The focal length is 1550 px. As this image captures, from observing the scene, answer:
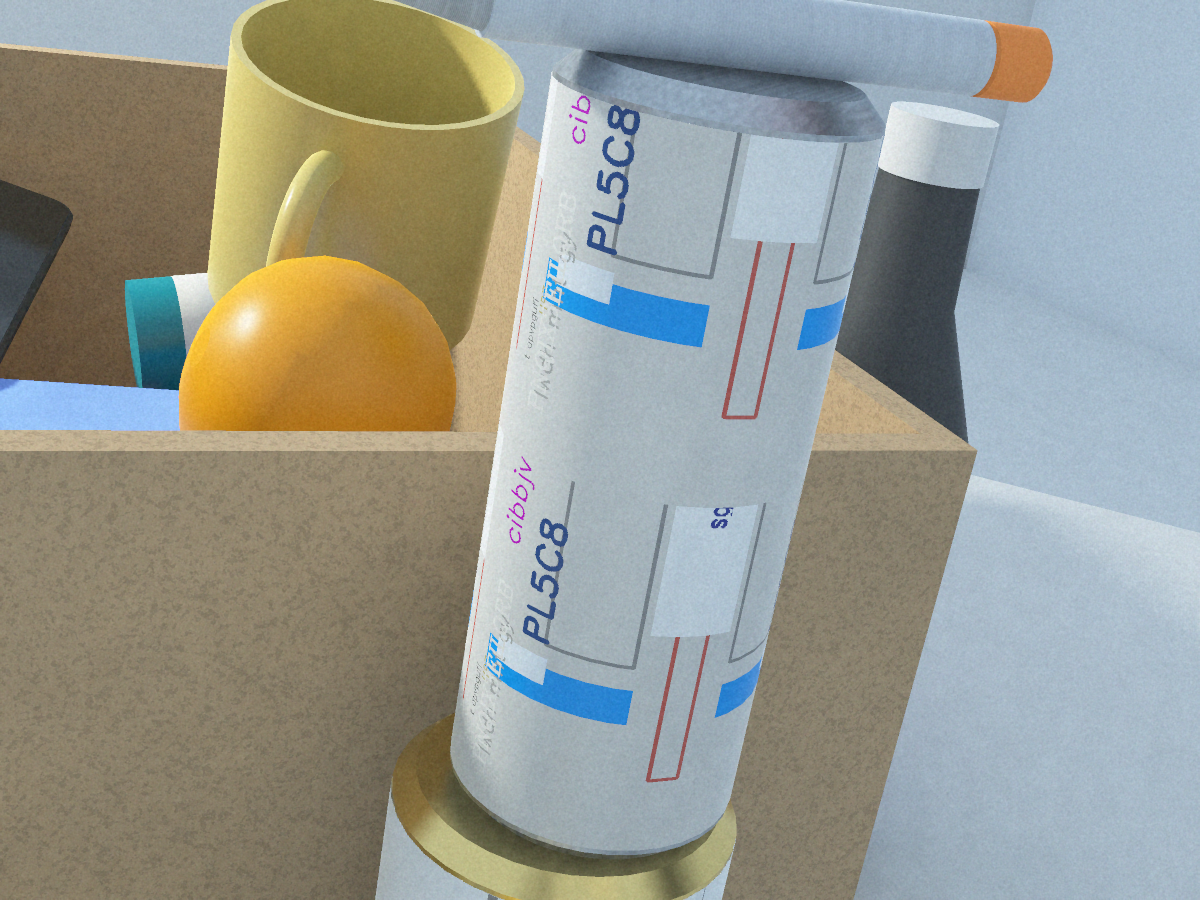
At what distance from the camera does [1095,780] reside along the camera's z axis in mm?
563

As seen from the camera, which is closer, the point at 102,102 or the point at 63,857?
the point at 63,857

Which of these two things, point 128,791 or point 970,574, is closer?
point 128,791

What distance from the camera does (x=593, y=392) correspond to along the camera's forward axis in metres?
0.237

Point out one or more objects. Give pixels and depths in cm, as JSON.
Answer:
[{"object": "can", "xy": [654, 440], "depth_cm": 23.7}]

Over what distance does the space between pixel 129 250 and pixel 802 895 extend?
0.412 meters

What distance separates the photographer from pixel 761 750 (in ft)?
1.215

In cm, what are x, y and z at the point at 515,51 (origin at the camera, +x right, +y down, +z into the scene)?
(-17.6, -83.1, 322.5)

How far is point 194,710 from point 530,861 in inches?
3.23

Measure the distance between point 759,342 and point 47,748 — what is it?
0.164m

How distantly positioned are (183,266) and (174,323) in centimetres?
16.2

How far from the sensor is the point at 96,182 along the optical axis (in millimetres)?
640

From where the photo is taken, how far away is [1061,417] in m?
3.154

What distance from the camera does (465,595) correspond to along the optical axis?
321 millimetres

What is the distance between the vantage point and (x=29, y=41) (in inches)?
106.24

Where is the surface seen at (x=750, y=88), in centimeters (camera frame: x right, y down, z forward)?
(2.2, -5.3, 22.7)

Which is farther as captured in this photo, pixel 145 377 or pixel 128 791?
pixel 145 377

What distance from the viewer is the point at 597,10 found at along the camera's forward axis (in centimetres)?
22.7
